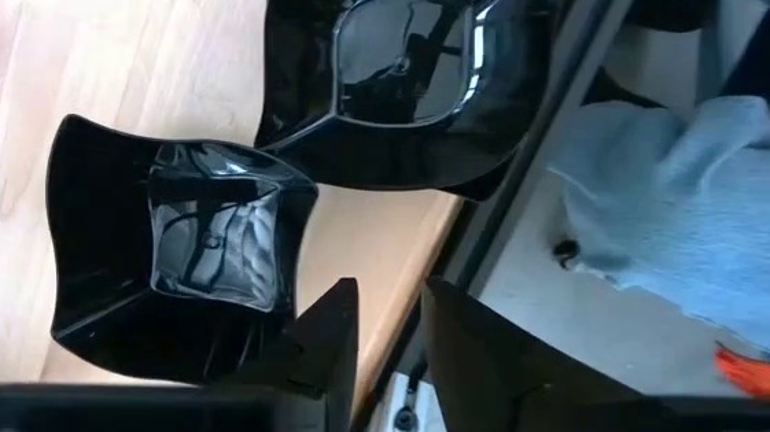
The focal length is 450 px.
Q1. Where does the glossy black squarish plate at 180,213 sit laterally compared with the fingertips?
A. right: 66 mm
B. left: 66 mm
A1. B. left: 66 mm

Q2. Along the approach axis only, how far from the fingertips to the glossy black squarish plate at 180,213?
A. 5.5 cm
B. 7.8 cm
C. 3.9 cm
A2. A. 5.5 cm

